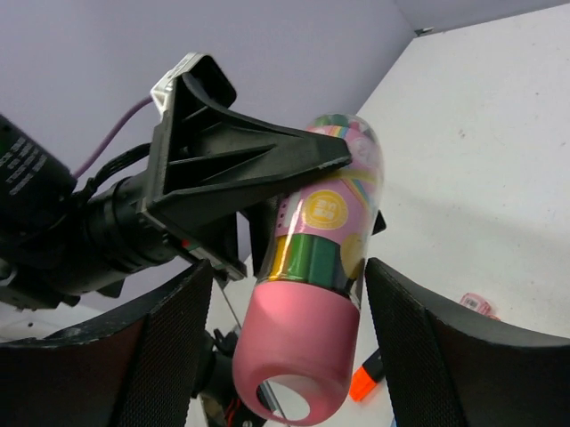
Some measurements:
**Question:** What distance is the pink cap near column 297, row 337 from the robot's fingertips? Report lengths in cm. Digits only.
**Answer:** 4.5

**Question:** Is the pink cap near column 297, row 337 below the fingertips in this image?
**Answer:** yes

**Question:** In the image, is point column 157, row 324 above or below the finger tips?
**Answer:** below

